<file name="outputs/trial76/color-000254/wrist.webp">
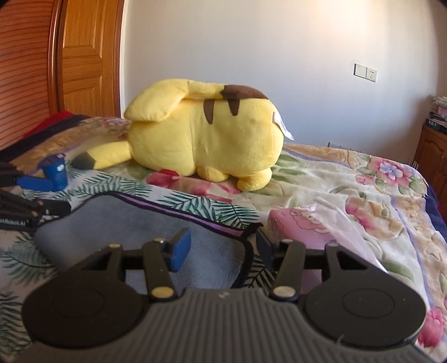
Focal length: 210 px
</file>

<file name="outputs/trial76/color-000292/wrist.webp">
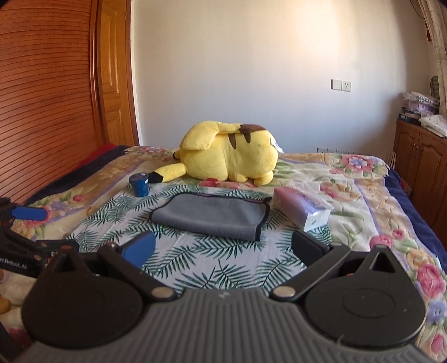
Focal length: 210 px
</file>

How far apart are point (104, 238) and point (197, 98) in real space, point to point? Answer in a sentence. It comes to 1.578 m.
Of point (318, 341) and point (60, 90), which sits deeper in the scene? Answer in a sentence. Point (60, 90) is the farther one.
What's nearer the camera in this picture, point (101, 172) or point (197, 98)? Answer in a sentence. Point (101, 172) is closest.
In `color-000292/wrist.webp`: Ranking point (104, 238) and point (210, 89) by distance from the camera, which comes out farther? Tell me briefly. Looks like point (210, 89).
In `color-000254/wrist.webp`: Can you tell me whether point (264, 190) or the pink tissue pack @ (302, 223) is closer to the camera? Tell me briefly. The pink tissue pack @ (302, 223), it seems.
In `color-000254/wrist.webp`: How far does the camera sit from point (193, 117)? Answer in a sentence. I'd estimate 0.446 m.
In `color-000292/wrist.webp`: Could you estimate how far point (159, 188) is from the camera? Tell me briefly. Around 0.719 m.
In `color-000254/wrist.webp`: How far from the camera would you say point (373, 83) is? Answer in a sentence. The depth is 1.008 m.
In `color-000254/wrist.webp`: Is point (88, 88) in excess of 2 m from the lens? No
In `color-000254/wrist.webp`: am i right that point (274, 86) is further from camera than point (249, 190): Yes
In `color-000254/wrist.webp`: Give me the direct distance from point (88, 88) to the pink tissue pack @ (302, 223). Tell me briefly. Approximately 1.708 m.
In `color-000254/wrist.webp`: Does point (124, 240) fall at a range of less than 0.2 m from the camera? No
